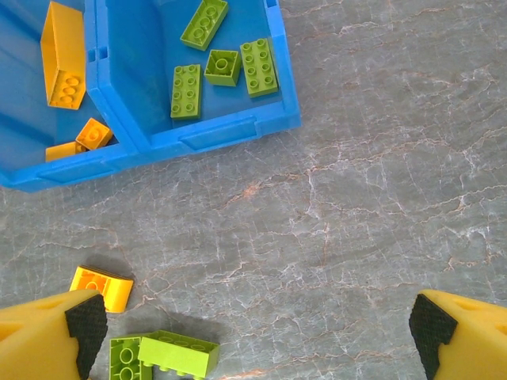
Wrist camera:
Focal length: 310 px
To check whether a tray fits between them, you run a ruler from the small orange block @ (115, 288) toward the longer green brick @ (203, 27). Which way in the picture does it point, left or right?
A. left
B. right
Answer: B
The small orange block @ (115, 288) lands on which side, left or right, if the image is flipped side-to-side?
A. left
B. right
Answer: B
